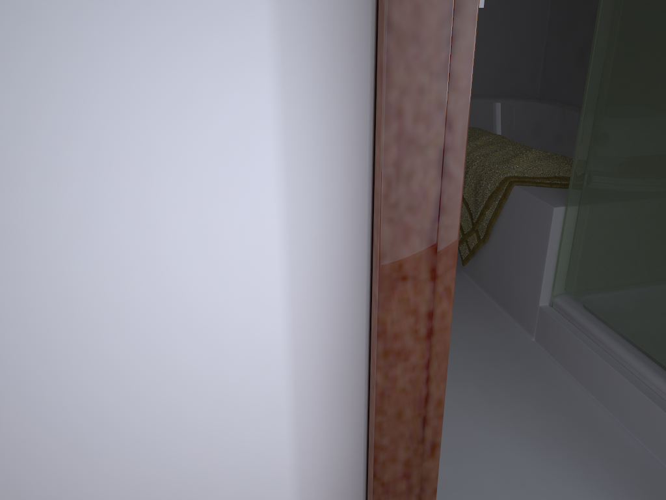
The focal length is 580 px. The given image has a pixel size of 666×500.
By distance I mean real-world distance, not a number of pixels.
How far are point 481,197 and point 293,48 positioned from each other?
5.37 feet

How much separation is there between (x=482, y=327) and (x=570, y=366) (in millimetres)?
328

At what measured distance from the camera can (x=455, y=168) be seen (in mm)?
513

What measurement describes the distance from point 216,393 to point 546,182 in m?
1.54

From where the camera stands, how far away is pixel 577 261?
1696 mm

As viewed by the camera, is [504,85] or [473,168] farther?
[504,85]

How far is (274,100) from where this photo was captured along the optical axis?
500 mm

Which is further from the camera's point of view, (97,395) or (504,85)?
(504,85)

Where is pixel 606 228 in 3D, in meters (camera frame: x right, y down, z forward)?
(0.74, -0.06, 1.56)

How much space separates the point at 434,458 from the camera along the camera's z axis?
2.13 feet

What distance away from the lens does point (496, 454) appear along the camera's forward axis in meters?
1.40

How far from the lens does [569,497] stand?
50.3 inches

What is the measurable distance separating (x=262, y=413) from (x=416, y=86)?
377 mm

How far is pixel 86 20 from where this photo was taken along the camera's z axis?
442mm

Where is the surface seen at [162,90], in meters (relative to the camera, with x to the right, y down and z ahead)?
(-0.14, -0.13, 0.48)

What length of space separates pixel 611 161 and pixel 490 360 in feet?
2.19

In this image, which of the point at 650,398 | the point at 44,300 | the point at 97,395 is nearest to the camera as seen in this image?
the point at 44,300

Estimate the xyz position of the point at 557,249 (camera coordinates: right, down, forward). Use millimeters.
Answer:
(675, -1, 1738)

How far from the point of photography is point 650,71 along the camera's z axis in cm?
135

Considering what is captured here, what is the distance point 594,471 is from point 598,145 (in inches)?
32.8

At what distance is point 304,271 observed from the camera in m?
0.57

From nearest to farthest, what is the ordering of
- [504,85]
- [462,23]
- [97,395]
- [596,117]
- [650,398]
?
[462,23], [97,395], [650,398], [596,117], [504,85]

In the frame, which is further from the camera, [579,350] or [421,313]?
[579,350]
